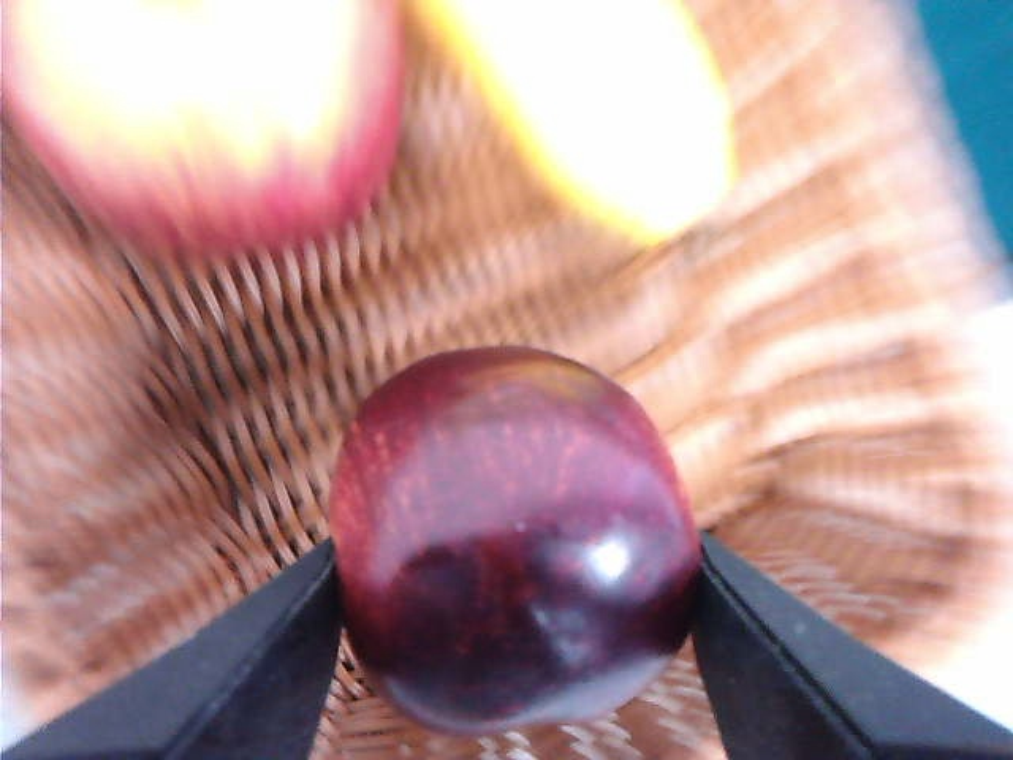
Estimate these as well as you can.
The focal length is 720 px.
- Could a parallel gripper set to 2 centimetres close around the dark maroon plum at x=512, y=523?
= no
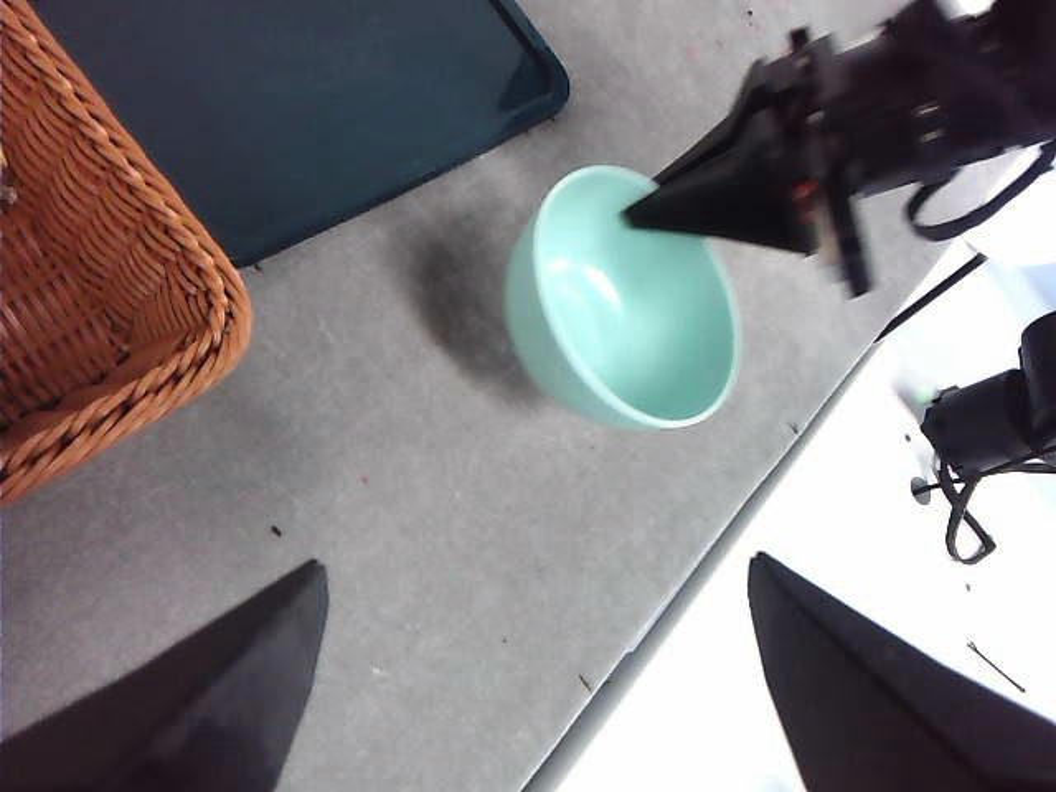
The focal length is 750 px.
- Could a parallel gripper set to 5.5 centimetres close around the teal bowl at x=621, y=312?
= no
